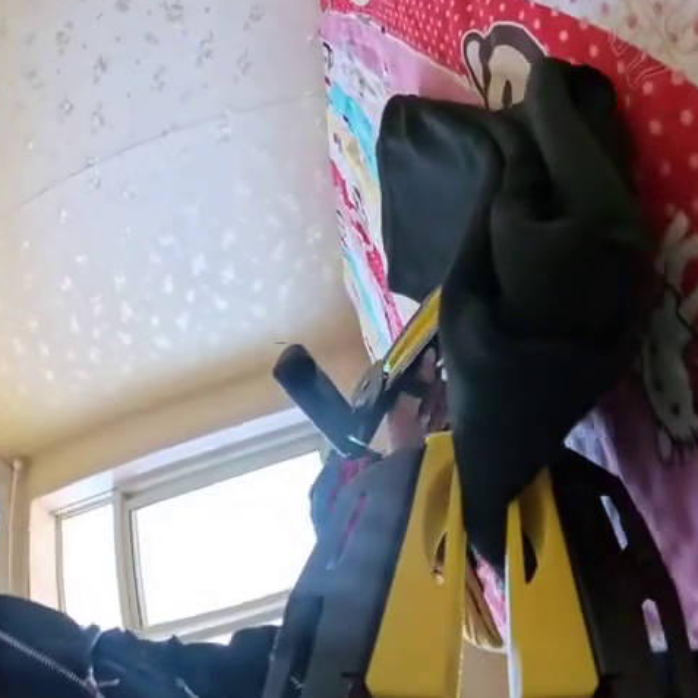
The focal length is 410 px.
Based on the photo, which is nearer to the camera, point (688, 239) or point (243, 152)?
point (688, 239)

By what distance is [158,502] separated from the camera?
202.0 centimetres

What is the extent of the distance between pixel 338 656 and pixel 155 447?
86.82 inches

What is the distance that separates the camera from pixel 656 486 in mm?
148

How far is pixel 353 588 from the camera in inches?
2.73

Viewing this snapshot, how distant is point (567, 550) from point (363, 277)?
4.042 feet

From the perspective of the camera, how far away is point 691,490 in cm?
12.3

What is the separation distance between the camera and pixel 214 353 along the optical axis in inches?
77.66

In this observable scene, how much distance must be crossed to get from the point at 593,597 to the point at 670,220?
0.15 meters

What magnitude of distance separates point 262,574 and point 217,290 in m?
1.23

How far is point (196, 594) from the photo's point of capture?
66.17 inches

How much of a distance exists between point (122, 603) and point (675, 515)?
90.92 inches

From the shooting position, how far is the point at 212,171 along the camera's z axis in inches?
53.60

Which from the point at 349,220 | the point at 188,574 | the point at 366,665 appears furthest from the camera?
the point at 188,574

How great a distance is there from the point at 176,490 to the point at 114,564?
0.52 meters

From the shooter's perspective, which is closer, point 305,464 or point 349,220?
point 349,220

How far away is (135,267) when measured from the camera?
1.54 meters

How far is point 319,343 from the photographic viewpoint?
82.16 inches

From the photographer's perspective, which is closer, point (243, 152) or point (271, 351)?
point (243, 152)

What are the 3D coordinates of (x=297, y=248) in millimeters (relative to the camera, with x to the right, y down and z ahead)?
(-213, -400, 1667)

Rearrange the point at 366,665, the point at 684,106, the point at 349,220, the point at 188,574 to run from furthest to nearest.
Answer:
the point at 188,574, the point at 349,220, the point at 684,106, the point at 366,665

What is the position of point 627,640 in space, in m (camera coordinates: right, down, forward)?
(0.044, 0.047, 0.044)

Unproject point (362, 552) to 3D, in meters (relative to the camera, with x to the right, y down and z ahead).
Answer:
(0.001, 0.041, 0.077)
